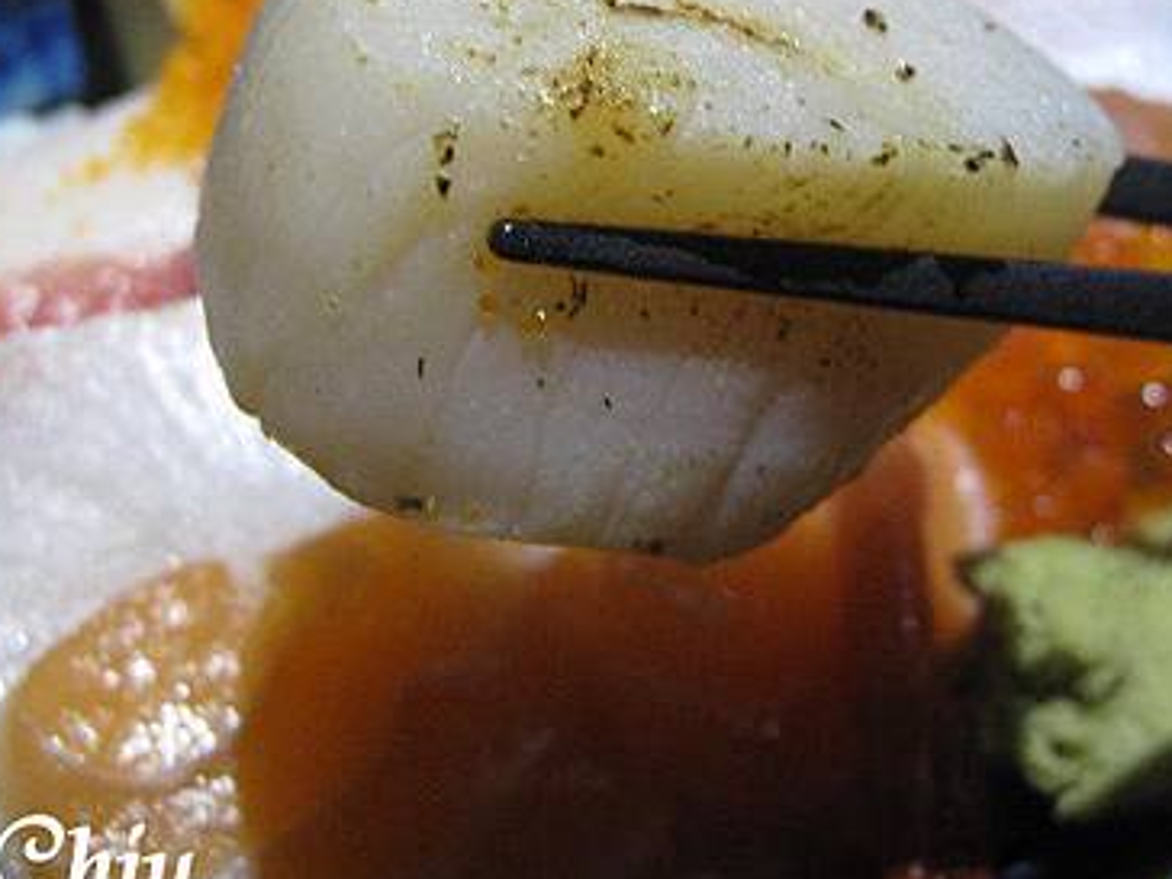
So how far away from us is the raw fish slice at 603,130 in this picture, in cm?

11.6 cm

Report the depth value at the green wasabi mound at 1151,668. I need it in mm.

143 mm

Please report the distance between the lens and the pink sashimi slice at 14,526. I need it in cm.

15.2 cm

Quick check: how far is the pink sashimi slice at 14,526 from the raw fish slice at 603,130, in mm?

60 mm

